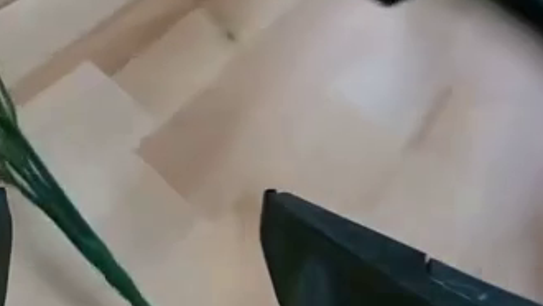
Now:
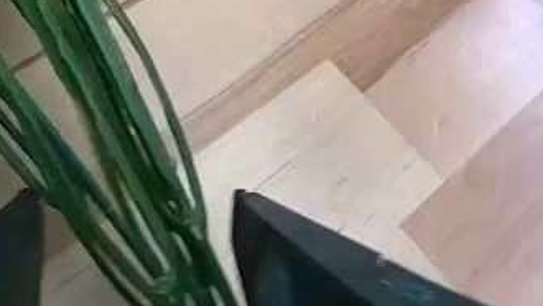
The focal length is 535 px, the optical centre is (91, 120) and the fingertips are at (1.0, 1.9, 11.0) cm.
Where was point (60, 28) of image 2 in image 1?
out of view
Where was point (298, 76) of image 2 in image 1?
[69, 69]
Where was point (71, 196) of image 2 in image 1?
out of view
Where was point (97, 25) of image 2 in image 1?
out of view
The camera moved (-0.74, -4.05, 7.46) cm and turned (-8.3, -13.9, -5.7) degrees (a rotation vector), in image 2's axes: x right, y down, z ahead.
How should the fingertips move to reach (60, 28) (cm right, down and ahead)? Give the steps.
In image 1: out of view, so can't triangulate
Estimated depth ≈ 10.9 cm
Right of the camera = (x - centre x) × depth / focal length = (60 - 91) × 10.9 / 535 = -0.6 cm
Down from the camera = (y - centre y) × depth / focal length = (28 - 120) × 10.9 / 535 = -1.9 cm
Offset = (right, down, depth) - fingertips = (-0.6, -1.9, 10.9) - (1.0, 1.9, 11.0) = (-1.6, -3.8, -0.1) cm
Is that point where the fingertips would close? no
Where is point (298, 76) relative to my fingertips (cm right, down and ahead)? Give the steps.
In image 1: (69, 69)
Lens distortion: small
With the camera's turn undone = (69, 69) rotated by (8.3, 13.9, 5.7) degrees = (211, -8)
Parallax in x = 211 - 298 = -87 px
Pixels from centre = 211 - 91 = 120 px
Depth = (focal length × move right - pixels from centre × move ahead) / parallax = (535 × (-0.74) - 120 × 7.46) / (-87) = (-395.9 - 895.2) / (-87) = -1291.1 / (-87) = 14.8 cm
Right of the camera = (x - centre x) × depth / focal length = (298 - 91) × 14.8 / 535 = 5.7 cm
Down from the camera = (y - centre y) × depth / focal length = (76 - 120) × 14.8 / 535 = -1.2 cm
Offset = (right, down, depth) - fingertips = (5.7, -1.2, 14.8) - (1.0, 1.9, 11.0) = (4.7, -3.1, 3.8) cm
Is that point where the fingertips would close? no
